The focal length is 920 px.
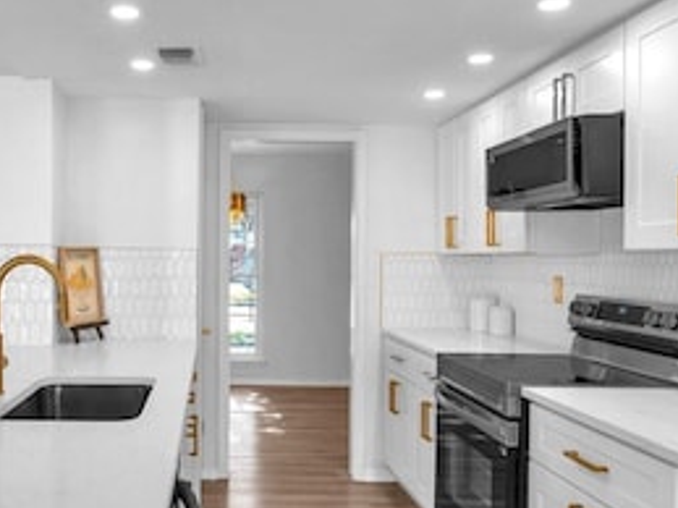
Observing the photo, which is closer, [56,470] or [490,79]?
[56,470]

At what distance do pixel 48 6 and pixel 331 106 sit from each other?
2.21m

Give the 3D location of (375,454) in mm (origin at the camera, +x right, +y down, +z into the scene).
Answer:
(199, 1183, 5518)

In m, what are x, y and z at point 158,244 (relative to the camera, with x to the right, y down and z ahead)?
(-0.94, -0.05, 4.70)

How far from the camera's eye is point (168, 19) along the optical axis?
312 centimetres

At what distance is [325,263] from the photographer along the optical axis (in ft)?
30.4

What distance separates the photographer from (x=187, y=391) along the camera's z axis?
108 inches

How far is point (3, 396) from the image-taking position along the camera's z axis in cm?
254

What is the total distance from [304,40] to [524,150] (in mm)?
931

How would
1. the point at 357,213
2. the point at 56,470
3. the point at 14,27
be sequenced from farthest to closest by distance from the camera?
the point at 357,213 → the point at 14,27 → the point at 56,470

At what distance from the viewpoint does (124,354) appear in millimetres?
3719

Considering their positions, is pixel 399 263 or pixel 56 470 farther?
pixel 399 263

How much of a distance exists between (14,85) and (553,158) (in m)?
2.41

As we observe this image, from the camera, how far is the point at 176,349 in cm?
393

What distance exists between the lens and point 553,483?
2.88 metres

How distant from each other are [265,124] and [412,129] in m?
0.87

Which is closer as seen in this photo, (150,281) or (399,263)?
(150,281)

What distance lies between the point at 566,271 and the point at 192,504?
310 centimetres

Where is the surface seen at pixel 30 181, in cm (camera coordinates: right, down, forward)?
(-143, -34, 411)

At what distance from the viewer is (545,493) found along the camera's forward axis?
2932mm

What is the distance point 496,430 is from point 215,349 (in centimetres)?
253

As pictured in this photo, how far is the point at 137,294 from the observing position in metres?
4.67

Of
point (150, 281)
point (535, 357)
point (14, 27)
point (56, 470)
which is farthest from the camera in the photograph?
point (150, 281)
